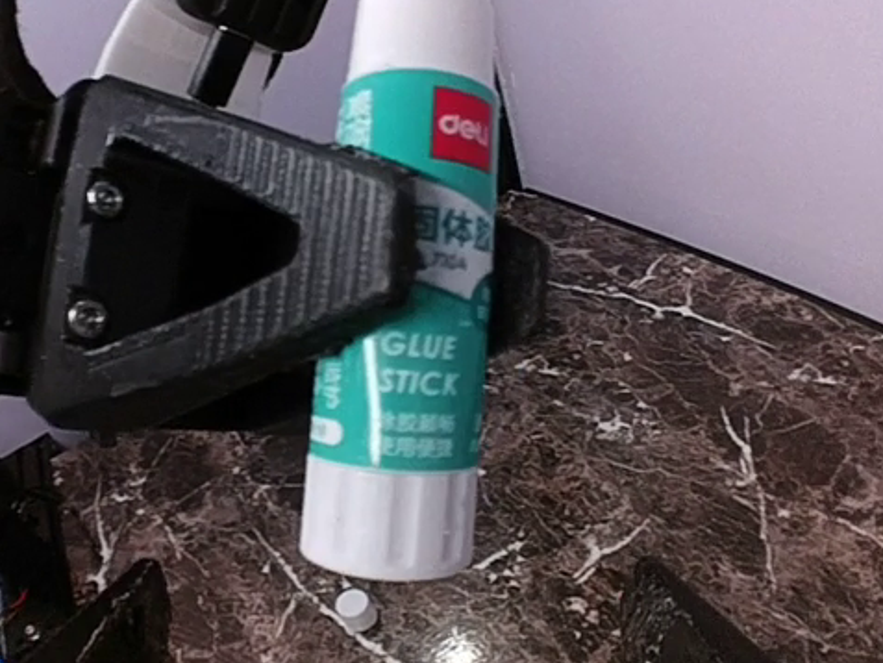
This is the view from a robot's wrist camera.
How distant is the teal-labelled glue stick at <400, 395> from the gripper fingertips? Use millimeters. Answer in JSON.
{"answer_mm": 42}
